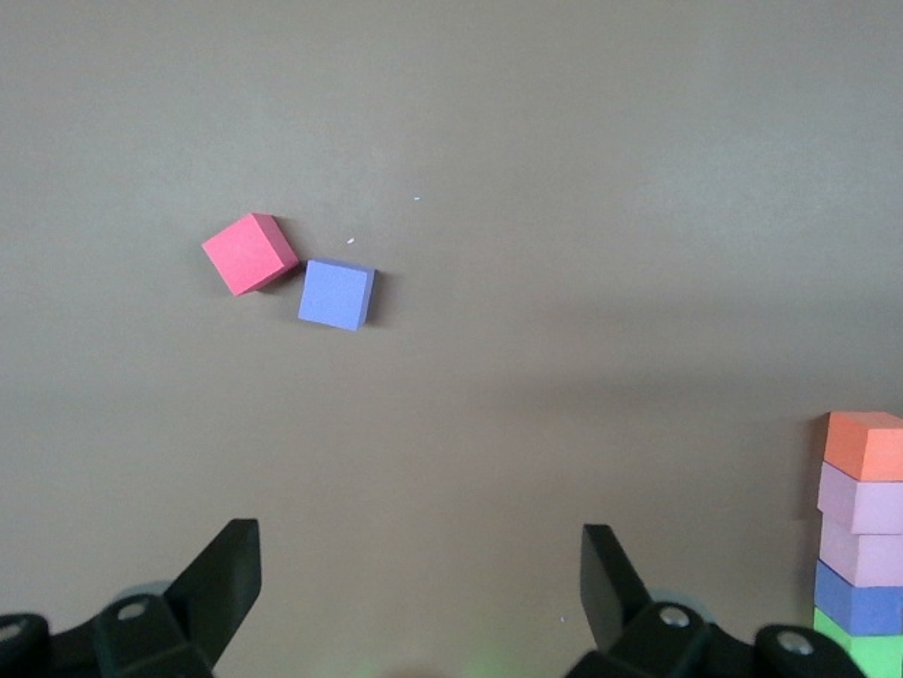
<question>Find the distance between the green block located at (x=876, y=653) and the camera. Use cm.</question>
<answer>~60.9 centimetres.</answer>
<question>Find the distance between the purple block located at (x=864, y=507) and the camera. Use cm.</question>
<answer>~58.4 centimetres.</answer>
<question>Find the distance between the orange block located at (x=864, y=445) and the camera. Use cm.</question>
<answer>~57.5 centimetres.</answer>
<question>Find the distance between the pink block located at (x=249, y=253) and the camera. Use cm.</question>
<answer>~53.4 centimetres.</answer>
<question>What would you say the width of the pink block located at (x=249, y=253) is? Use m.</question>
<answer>~0.071 metres.</answer>
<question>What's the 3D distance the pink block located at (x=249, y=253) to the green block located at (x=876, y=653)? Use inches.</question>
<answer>~31.7 inches.</answer>
